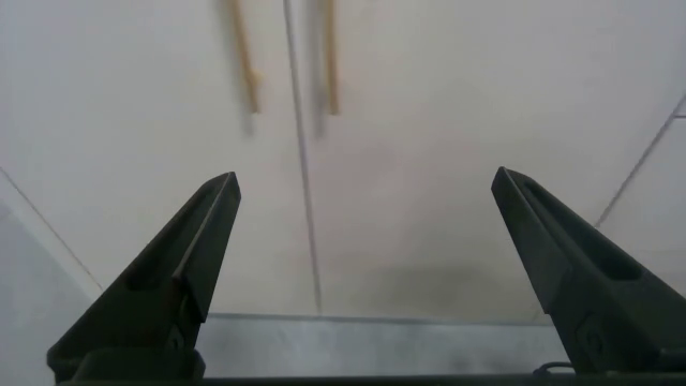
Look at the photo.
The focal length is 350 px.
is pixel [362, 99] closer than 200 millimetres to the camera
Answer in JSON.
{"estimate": false}
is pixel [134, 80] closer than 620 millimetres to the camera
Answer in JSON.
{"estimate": true}
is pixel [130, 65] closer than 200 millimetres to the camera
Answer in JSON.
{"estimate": false}
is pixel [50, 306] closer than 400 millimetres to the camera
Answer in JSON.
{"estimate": false}
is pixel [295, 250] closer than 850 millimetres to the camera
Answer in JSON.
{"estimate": true}
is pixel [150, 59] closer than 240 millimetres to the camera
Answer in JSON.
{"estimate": false}
